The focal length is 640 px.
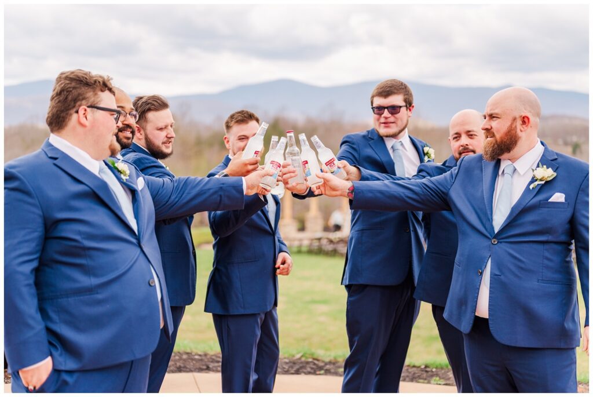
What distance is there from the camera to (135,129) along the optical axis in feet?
13.6

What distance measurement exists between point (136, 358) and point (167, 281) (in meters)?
1.34

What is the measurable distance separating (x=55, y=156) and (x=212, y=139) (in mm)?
16630

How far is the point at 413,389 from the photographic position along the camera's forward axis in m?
5.61

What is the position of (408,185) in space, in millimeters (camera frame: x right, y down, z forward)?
(702, -80, 3996)

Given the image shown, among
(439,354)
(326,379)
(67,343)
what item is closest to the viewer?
(67,343)

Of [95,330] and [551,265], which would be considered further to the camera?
[551,265]

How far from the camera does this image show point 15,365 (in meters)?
2.72

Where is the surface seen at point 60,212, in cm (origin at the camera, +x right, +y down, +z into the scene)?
(-103, 6, 278)

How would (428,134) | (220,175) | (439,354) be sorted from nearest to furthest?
(220,175) → (439,354) → (428,134)

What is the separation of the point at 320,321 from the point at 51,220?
441 inches

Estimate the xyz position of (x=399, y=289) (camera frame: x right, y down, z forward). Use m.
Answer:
(0.74, 0.65, 4.58)

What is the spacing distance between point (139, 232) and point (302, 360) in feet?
15.3

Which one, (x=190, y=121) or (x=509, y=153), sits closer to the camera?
(x=509, y=153)

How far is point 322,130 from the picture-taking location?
18891mm

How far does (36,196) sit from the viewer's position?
274 cm

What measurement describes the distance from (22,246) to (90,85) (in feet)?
2.64

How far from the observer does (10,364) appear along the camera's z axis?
2.77 meters

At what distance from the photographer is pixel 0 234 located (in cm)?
273

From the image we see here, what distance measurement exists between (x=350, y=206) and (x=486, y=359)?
122 cm

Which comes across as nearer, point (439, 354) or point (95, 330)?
point (95, 330)

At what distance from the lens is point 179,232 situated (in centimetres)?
430

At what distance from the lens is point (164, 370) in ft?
14.6
